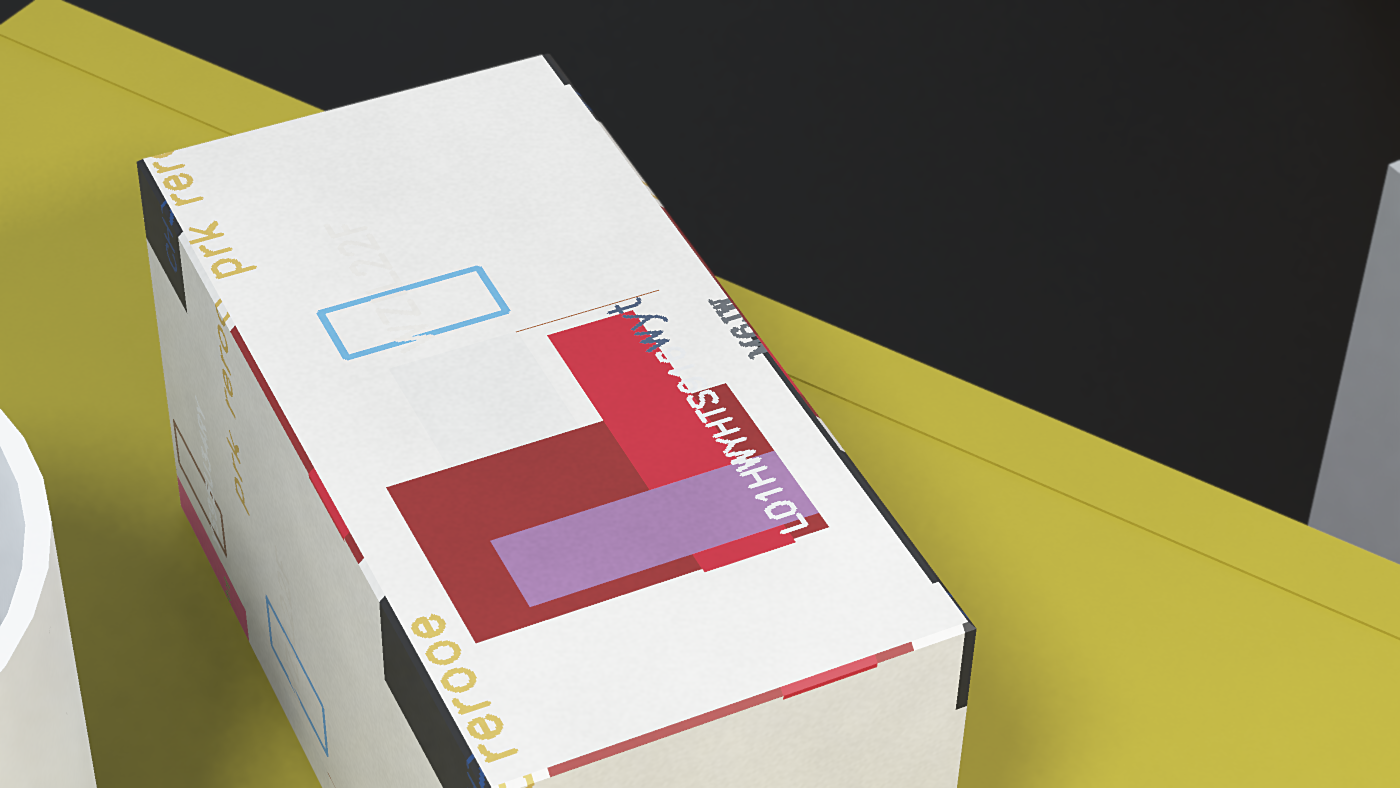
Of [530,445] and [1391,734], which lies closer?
[530,445]

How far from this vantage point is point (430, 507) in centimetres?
37.3

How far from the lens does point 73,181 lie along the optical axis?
0.529 meters

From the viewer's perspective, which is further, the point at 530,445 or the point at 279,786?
the point at 279,786

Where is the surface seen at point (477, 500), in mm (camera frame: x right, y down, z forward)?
(-28, 13, 374)

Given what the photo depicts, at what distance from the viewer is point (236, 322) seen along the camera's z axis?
39.8cm

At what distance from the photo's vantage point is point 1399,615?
458mm

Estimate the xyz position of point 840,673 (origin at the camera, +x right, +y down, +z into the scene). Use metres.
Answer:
(0.017, 0.033, 0.355)

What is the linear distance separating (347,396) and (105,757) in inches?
3.12

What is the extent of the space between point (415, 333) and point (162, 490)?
0.302 ft

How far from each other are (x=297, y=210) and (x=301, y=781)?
0.082m

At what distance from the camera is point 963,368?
242.7 centimetres

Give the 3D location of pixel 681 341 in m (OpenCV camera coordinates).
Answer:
(-0.002, -0.007, 0.397)

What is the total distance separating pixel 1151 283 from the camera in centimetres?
251.1

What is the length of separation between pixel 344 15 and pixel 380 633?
8.025ft

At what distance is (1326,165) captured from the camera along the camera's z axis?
8.645 ft

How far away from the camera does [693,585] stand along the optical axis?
1.195 feet

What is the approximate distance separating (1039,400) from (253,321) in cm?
203.0

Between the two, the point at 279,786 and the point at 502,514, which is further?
the point at 279,786

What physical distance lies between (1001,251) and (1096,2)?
15.11 inches

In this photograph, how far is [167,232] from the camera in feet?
1.370
